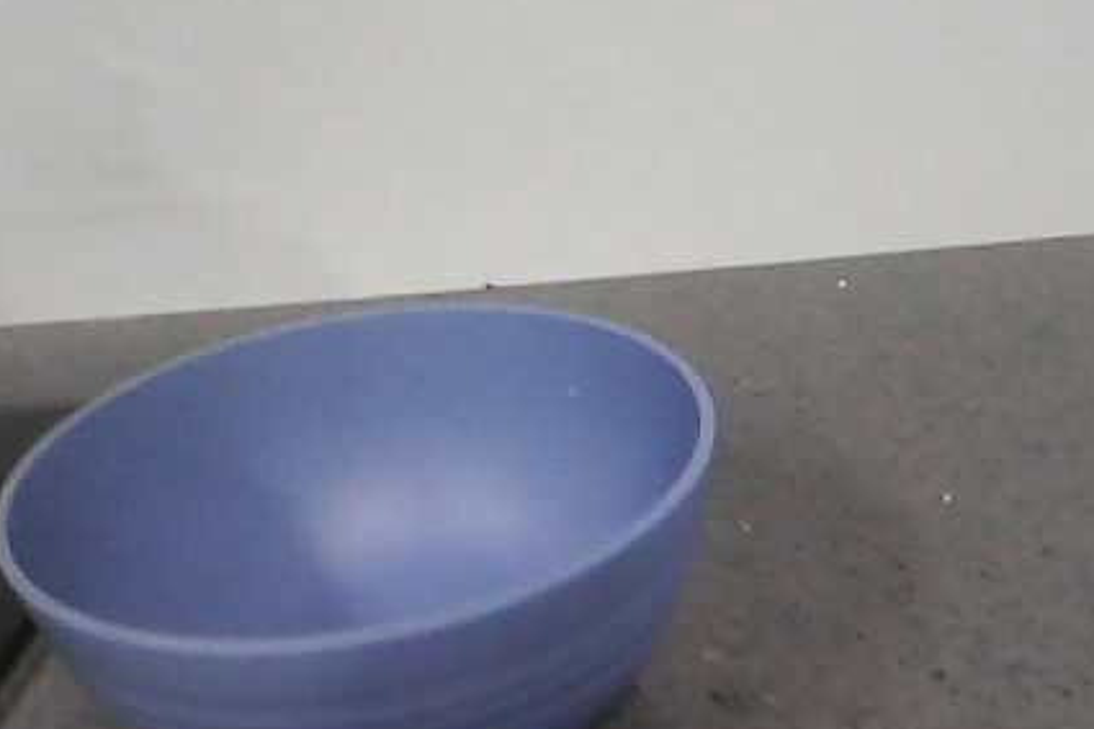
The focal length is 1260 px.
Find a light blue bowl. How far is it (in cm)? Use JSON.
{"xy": [359, 557], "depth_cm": 32.3}
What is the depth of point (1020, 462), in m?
0.375
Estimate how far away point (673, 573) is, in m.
0.241
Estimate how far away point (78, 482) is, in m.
0.280
